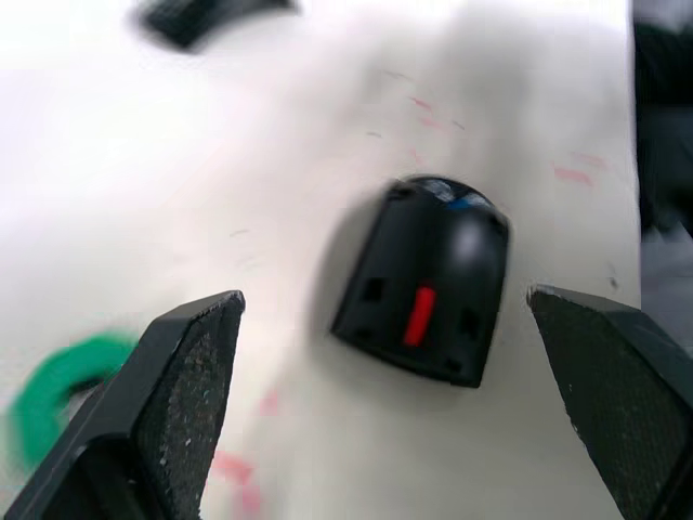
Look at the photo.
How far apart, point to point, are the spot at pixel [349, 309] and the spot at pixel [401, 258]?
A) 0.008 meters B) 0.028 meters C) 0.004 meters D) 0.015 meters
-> B
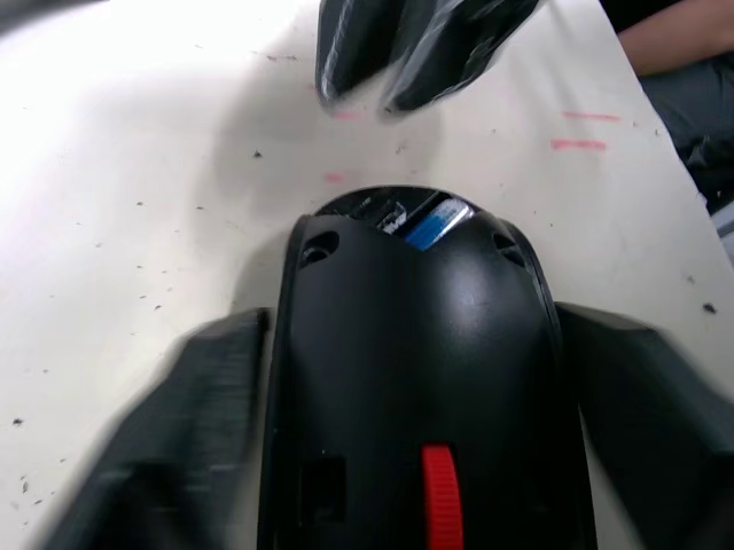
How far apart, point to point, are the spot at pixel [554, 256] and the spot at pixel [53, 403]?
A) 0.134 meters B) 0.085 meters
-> A
